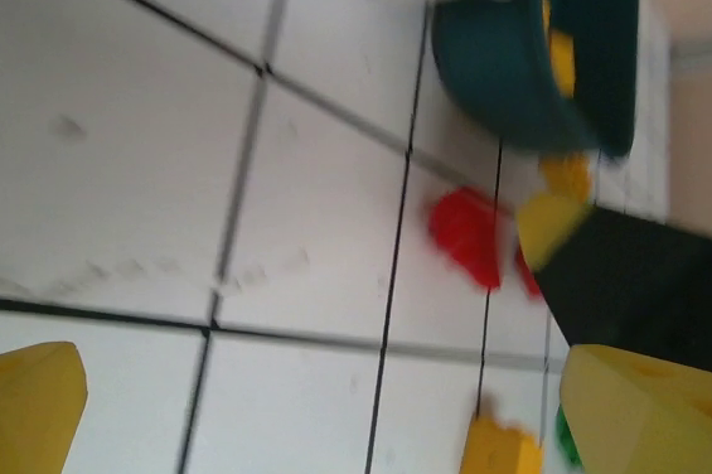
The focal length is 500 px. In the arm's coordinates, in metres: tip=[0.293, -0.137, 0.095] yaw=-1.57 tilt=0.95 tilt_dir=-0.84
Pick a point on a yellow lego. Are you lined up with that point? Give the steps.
Yellow lego: pixel (503, 455)
Going straight down, the gripper lands at: (121, 318)
Error right in the picture ≈ 0.206 m
Error up in the picture ≈ -0.093 m
Picture right, in the arm's axes = (cos(yaw), sin(yaw)) = (cos(-1.57), sin(-1.57)) = (0.001, -1.000)
Picture up, in the arm's axes = (-sin(yaw), cos(yaw)) = (1.000, 0.001)
Move = error right × picture right + error up × picture up = 0.206 × (0.001, -1.000) + (-0.093) × (1.000, 0.001) = (-0.093, -0.206) m
Goal = tip + move = (0.293, -0.137) + (-0.093, -0.206) = (0.200, -0.343) m
Length of the move = √((-0.093)² + (-0.206)²) = 0.226 m
Lined up (within 0.02 m)? 0.226 ≥ 0.02, so no
